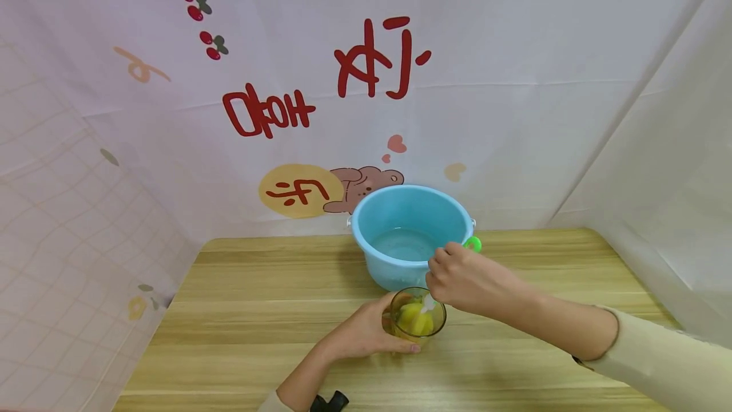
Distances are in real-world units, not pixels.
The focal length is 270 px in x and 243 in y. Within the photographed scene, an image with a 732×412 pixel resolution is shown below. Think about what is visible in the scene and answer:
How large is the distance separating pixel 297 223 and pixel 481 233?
0.476m

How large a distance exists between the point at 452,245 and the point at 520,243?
440 millimetres

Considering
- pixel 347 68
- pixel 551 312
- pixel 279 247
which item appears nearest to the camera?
pixel 551 312

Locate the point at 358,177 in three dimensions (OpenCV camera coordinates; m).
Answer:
(-0.013, -0.066, 0.573)

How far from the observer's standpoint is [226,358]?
47.6 cm

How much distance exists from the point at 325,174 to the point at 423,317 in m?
0.351

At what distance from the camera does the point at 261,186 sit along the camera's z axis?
0.562 metres

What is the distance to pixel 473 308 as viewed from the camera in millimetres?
304

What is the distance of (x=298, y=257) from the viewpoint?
2.108ft

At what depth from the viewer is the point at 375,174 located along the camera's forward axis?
1.873ft

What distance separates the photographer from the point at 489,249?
655mm

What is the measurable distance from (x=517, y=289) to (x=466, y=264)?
0.055m

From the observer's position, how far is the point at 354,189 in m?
0.600

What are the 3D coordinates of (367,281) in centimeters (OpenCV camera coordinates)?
(0.5, 18.8, 59.6)

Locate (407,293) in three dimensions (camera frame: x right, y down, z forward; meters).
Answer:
(0.071, 0.162, 0.445)

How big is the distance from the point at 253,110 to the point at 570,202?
69.9 centimetres

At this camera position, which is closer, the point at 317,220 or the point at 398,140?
the point at 398,140

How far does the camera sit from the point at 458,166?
21.49 inches

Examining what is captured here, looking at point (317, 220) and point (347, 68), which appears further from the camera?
point (317, 220)

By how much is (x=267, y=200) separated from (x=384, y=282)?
0.317 meters

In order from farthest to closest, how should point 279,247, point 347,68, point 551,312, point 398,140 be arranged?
point 279,247 > point 398,140 > point 347,68 > point 551,312

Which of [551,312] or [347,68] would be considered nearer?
[551,312]

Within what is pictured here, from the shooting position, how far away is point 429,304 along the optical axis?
0.406 m
